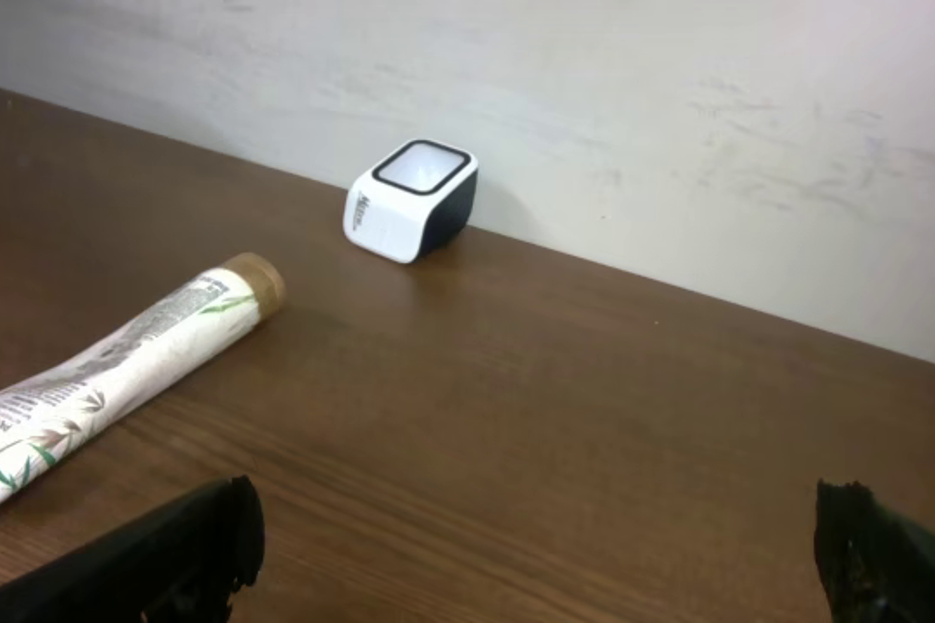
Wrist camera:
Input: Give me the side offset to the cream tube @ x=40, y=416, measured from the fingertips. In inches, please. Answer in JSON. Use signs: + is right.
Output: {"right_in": -9.2}
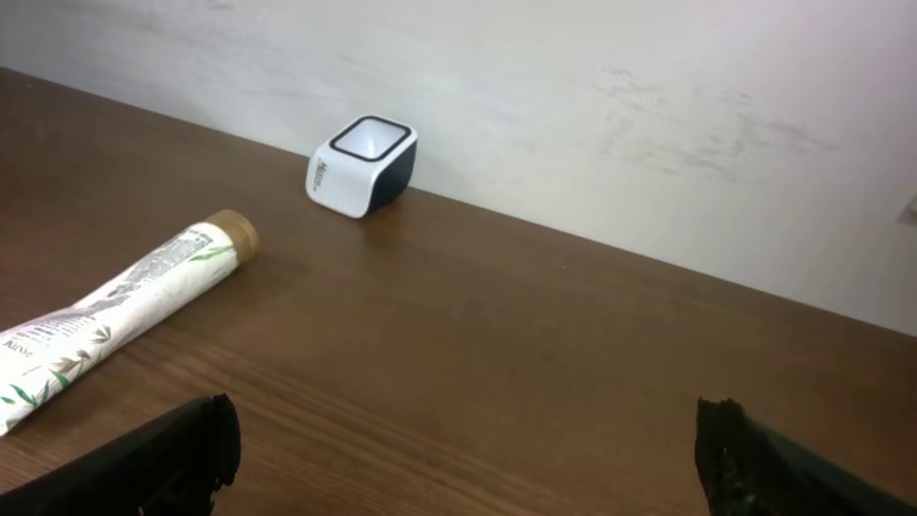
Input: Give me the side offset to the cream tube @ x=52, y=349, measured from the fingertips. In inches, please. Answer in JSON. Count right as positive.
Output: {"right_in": -9.2}
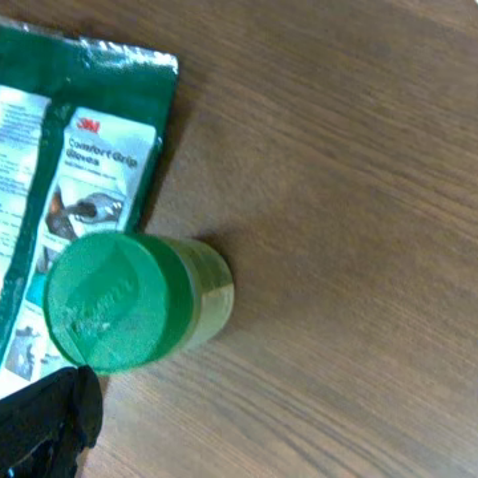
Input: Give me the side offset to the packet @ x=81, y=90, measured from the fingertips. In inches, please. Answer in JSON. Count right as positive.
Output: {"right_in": -5.9}
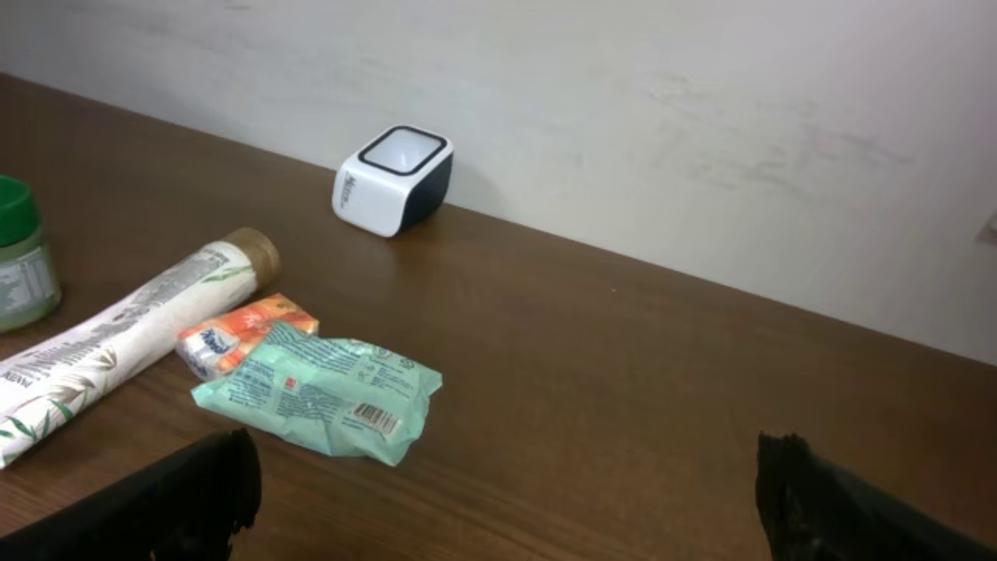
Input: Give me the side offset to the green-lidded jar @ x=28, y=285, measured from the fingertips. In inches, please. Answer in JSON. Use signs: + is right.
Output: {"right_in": -11.7}
